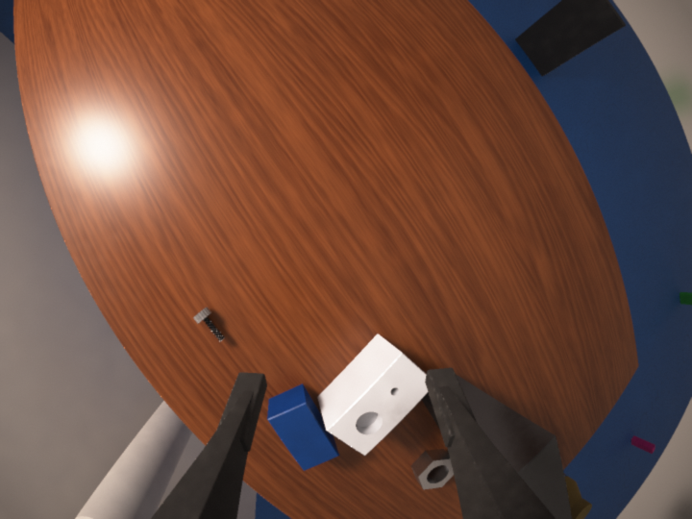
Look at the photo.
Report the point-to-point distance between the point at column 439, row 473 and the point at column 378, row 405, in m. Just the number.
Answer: 0.157
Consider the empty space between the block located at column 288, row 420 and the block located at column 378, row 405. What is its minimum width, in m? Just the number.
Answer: 0.005
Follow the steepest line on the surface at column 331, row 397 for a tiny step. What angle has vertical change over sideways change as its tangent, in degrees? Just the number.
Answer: 90
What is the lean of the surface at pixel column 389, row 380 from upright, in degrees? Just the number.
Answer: 90
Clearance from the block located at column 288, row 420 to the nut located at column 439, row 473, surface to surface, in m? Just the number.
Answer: 0.097
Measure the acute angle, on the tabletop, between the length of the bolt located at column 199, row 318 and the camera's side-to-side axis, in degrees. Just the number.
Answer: 52
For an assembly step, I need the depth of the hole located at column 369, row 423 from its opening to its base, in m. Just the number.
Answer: 0.011
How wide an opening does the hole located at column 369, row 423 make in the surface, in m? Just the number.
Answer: 0.019
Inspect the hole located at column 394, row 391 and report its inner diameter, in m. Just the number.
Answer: 0.006
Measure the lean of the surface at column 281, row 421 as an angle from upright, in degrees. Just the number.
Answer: 89
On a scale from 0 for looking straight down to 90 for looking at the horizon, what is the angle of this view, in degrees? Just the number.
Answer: 11
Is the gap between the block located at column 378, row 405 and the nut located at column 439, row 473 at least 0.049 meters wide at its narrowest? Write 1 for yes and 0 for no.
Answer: 1
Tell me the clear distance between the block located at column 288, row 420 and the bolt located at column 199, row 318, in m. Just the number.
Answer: 0.063
